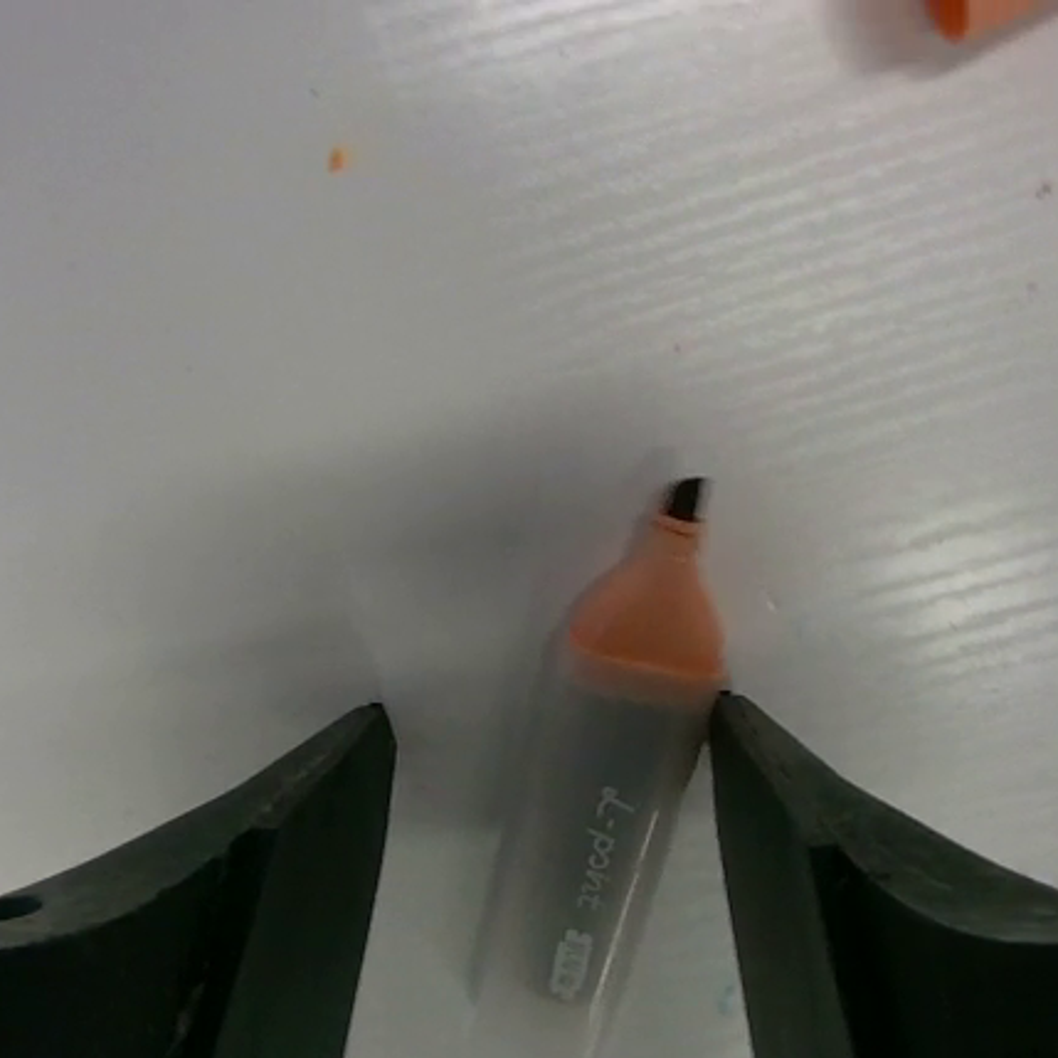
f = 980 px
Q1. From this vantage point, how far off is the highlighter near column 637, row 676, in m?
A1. 0.142

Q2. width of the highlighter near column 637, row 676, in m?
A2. 0.025

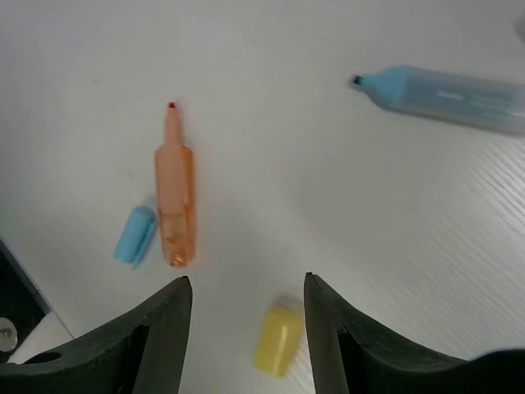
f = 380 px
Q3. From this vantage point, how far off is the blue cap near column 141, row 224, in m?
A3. 0.270

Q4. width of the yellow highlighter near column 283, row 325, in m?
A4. 0.024

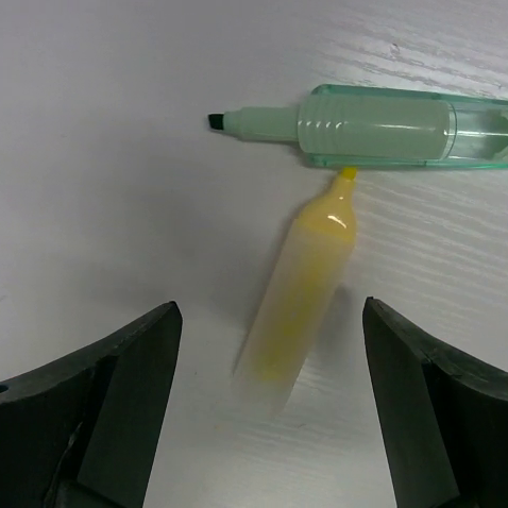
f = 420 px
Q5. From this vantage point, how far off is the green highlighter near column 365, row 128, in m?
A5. 0.137

